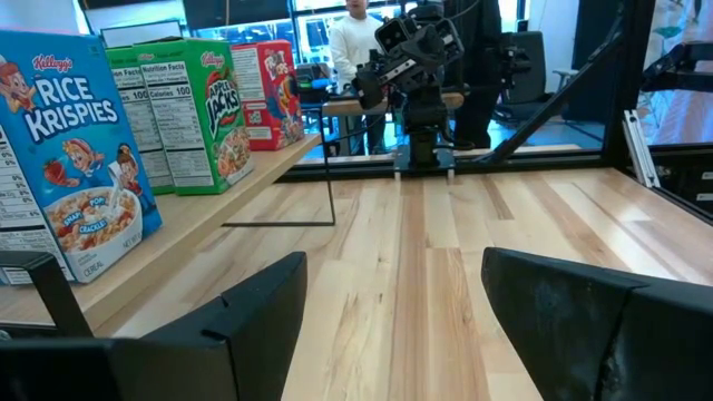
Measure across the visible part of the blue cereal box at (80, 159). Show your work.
Actual size ≈ 13.0 cm
Endpoints: (80, 37), (80, 281)
Size in pixels = 281 - 37 = 244 px
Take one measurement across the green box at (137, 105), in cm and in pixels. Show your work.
Actual size ≈ 11.8 cm
Endpoints: (119, 48), (165, 192)
Size in pixels = √((165 - 119)² + (192 - 48)²) = 151 px
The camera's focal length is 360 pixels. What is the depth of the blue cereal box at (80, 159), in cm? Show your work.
Distance = focal length × actual size / size in pixels = 360 × 13.0 / 244 = 19.2 cm
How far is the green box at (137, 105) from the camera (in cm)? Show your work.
Distance = focal length × actual size / size in pixels = 360 × 11.8 / 151 = 28.1 cm
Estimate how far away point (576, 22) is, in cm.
308.4
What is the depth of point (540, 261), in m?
0.085
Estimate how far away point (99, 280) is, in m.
0.192
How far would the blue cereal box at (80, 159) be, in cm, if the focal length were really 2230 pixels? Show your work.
Distance = focal length × actual size / size in pixels = 2230 × 13.0 / 244 = 118.8 cm
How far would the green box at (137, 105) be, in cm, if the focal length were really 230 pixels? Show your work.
Distance = focal length × actual size / size in pixels = 230 × 11.8 / 151 = 18.0 cm
